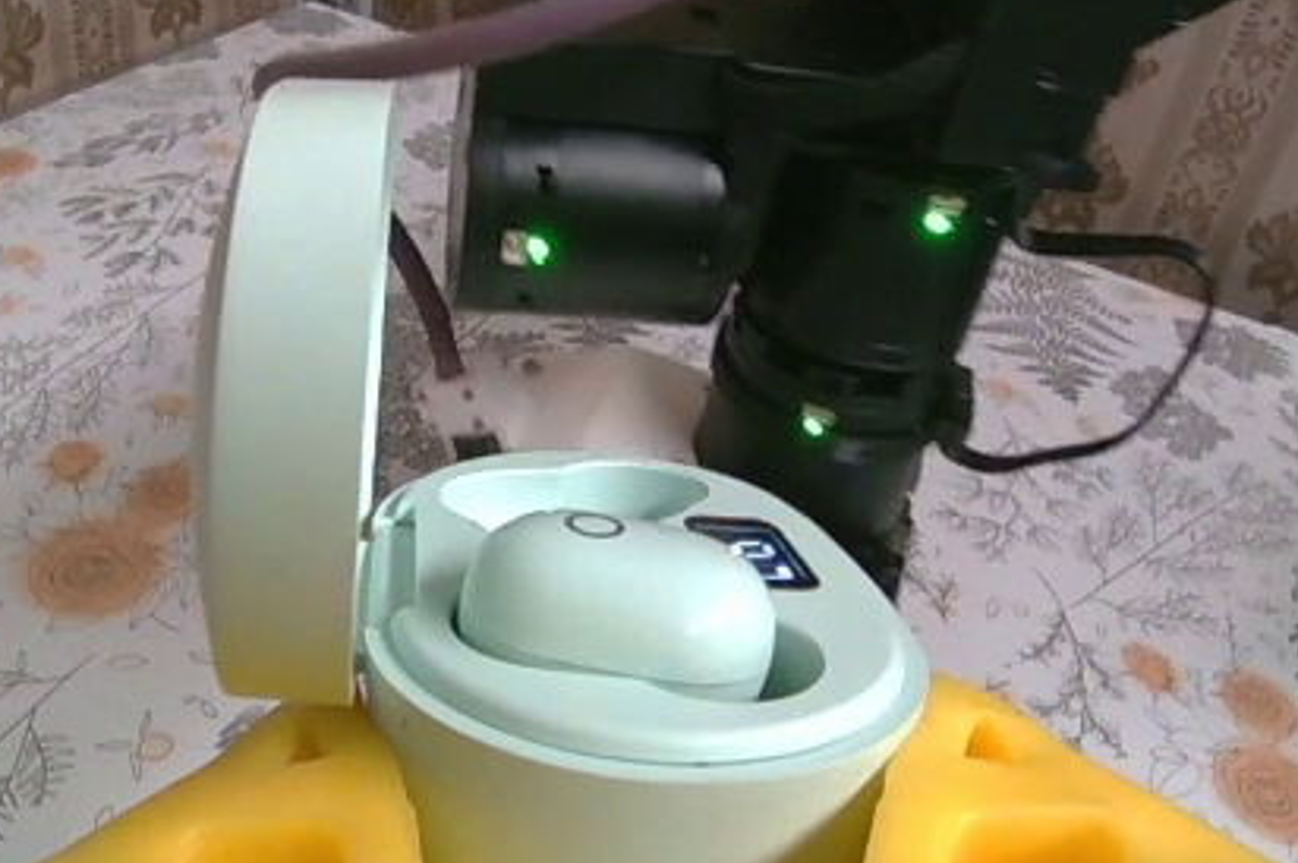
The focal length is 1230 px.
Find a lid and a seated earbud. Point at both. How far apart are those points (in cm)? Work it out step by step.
Lid: at (288, 360), depth ~ 7.9 cm
Seated earbud: at (578, 590), depth ~ 8.1 cm
Offset in the image plane ~ 2.4 cm
Depth offset = 8.1 - 7.9 = 0.2 cm
Straight-line distance = sqrt(offset in the image plane**2 + depth offset**2) = sqrt(2.4**2 + 0.2**2) = 2.4 cm
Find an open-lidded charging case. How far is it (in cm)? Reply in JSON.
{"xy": [612, 817], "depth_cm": 7.3}
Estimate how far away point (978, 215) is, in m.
0.259
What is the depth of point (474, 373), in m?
0.329
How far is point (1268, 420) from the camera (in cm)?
59.7
